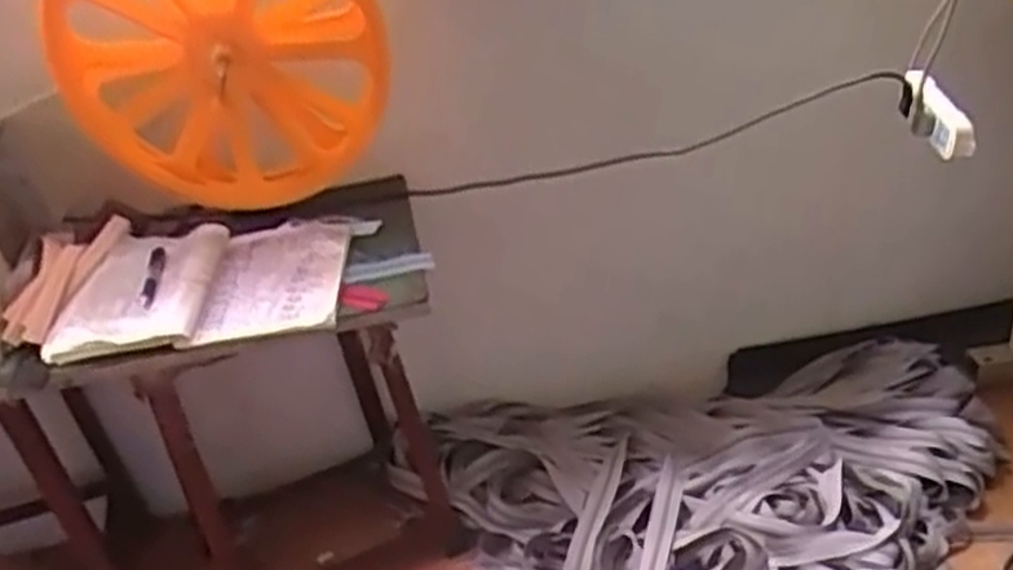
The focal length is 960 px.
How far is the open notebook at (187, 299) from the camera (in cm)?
112.6
